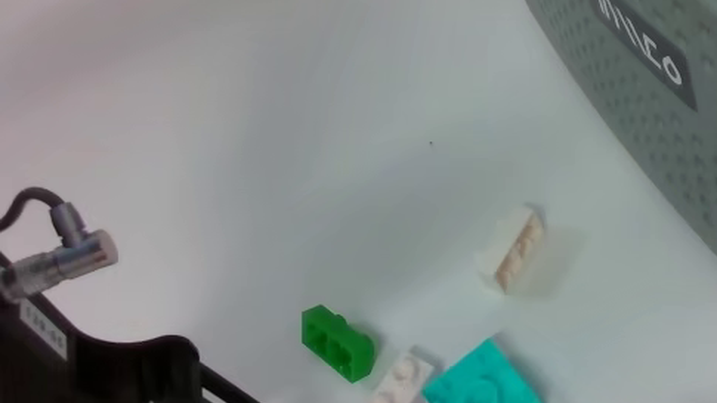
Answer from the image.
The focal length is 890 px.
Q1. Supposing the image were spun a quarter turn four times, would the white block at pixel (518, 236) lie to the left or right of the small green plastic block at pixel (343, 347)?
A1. right

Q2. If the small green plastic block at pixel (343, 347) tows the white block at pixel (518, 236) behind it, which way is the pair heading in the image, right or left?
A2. left

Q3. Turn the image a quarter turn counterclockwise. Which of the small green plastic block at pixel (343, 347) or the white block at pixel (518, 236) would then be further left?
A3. the white block

